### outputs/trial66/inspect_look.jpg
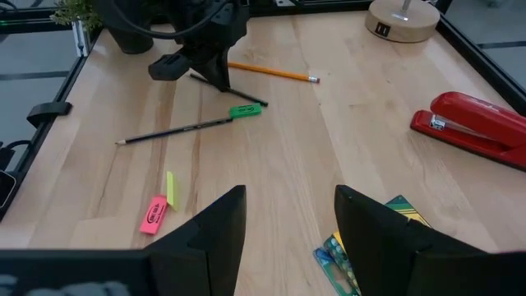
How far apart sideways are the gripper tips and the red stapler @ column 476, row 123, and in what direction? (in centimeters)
right by 26
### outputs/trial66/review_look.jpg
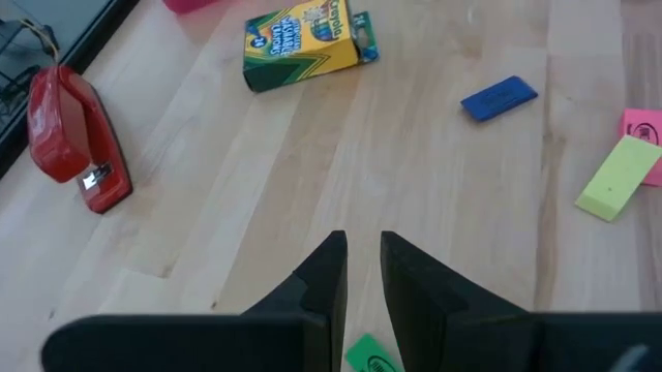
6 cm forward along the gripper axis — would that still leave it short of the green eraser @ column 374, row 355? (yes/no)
no
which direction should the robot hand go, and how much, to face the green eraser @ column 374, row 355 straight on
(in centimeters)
right by 1 / down by 9
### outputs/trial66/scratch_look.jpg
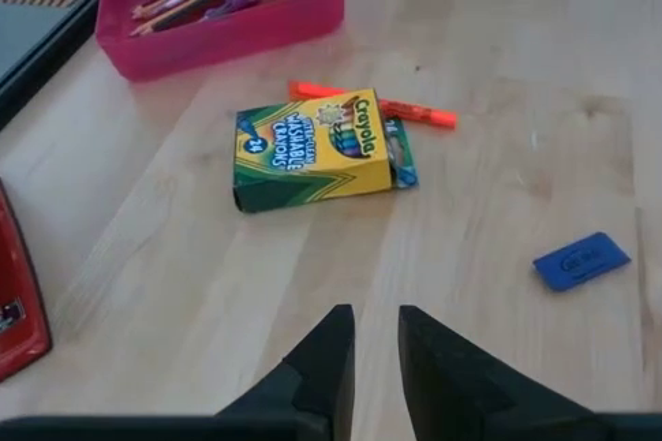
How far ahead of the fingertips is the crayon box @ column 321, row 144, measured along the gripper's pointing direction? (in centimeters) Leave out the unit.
19
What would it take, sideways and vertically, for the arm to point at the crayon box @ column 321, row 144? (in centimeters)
left by 2 / up by 2
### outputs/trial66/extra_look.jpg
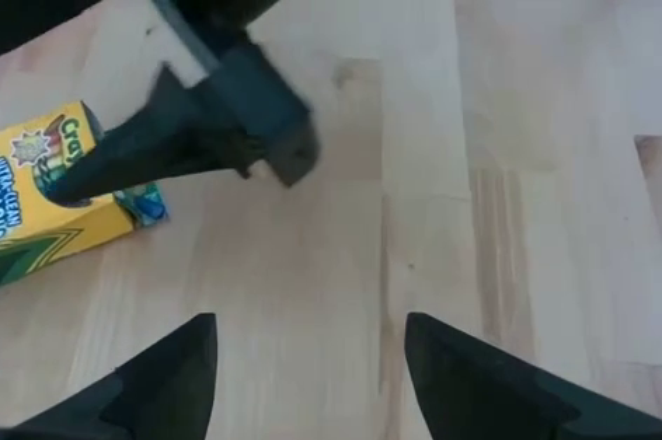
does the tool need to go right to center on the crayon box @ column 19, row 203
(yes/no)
no
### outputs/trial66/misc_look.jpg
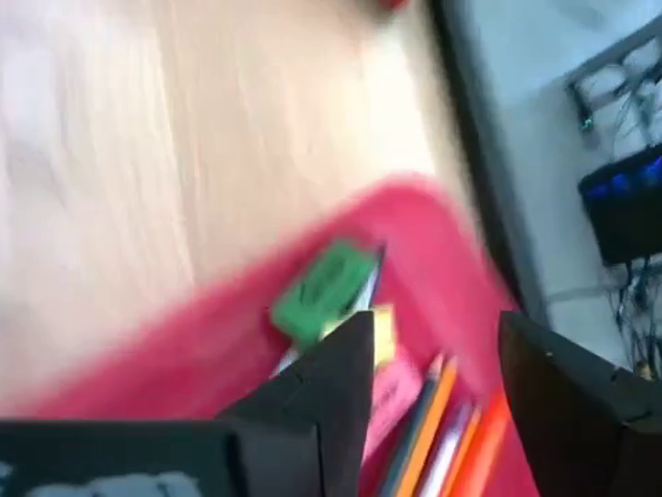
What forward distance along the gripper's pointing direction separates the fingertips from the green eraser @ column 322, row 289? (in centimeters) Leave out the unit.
6
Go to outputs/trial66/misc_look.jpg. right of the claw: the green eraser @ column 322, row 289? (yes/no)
no
